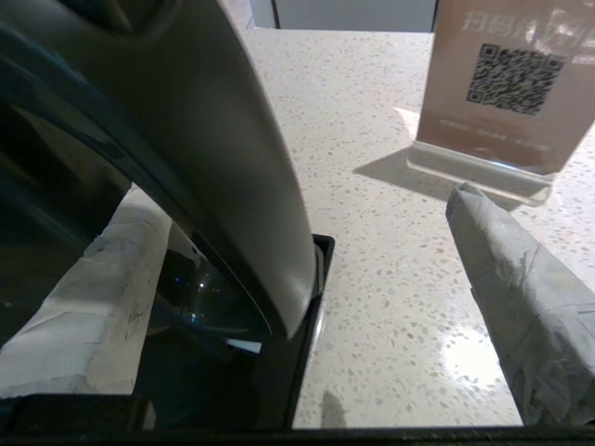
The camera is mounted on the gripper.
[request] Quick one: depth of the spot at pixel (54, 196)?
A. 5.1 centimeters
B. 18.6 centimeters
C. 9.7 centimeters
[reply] C.
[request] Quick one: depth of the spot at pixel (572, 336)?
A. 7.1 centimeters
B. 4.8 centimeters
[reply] A.
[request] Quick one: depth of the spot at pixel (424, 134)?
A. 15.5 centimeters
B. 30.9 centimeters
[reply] B.
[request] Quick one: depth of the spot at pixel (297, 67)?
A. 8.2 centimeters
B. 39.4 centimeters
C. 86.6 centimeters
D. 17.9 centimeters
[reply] B.
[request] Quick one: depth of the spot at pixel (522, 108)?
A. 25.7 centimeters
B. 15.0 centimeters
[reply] A.
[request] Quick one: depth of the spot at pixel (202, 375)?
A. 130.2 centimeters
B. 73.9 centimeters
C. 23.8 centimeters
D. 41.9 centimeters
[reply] C.
